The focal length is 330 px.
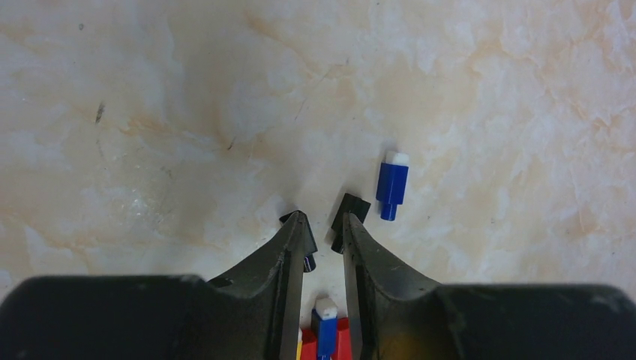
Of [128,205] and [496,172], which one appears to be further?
[496,172]

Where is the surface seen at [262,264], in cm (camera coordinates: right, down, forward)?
(-1.7, 2.3, 8.8)

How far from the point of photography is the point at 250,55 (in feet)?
0.518

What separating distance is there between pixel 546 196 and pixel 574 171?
3.9 centimetres

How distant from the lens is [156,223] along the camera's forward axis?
0.152 meters

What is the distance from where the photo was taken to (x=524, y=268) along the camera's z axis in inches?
10.61

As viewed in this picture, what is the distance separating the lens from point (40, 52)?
126mm

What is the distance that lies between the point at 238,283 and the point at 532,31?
10.50 inches

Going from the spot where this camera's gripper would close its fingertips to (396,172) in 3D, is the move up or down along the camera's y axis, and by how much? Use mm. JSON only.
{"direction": "up", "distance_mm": 24}

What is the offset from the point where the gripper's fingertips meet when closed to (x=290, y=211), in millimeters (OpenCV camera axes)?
(-18, -2, 29)

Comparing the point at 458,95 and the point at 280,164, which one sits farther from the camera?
the point at 458,95

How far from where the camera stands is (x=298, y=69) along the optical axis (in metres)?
0.168

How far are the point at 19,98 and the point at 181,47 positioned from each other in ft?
0.214

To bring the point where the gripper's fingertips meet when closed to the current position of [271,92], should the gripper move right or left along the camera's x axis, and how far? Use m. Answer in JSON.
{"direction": "left", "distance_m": 0.026}

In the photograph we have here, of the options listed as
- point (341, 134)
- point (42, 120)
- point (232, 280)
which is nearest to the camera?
point (232, 280)

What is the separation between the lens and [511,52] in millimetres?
226

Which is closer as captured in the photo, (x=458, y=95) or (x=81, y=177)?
(x=81, y=177)

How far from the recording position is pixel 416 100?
200mm

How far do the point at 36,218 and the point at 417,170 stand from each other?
0.645 feet

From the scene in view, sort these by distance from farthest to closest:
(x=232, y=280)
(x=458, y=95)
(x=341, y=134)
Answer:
(x=458, y=95)
(x=341, y=134)
(x=232, y=280)

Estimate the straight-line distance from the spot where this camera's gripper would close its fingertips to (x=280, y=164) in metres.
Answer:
0.042

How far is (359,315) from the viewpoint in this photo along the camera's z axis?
3.88 inches

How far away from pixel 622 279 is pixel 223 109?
1.405 feet

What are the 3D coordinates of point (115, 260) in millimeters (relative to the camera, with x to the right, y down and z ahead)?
(-96, 37, 148)

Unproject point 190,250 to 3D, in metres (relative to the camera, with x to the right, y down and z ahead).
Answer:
(-0.066, 0.035, 0.160)

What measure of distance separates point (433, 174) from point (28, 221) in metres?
0.213

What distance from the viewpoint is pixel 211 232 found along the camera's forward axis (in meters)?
0.163
